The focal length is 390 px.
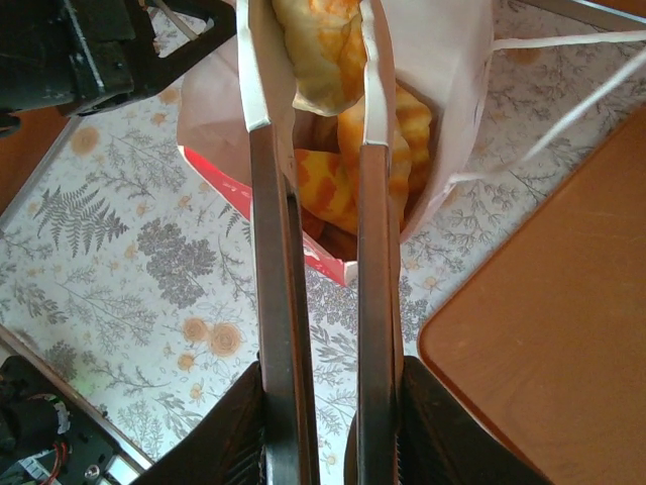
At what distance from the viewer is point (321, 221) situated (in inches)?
14.67

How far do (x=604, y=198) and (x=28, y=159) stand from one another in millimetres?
790

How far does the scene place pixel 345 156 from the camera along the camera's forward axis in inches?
12.78

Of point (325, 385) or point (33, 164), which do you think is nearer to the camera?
point (325, 385)

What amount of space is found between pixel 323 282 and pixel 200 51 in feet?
0.956

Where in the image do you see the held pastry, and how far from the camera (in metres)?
(321,59), 0.121 metres

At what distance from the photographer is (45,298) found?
52.5 cm

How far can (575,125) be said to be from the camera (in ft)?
1.432

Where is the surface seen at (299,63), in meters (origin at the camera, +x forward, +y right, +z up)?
(0.123, -0.008, 0.057)

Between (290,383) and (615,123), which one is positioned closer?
(290,383)

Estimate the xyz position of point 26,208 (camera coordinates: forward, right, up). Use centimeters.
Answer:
(56.5, -43.3, 5.5)

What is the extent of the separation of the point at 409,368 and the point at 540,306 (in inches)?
14.94

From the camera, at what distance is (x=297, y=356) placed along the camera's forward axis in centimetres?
8.0

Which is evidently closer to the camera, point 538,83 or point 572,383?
point 572,383

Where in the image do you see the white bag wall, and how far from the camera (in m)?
[444,61], 0.324 m

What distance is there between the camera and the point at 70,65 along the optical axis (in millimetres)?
169

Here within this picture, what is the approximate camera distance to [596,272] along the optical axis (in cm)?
39.7

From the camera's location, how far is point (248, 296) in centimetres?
47.0
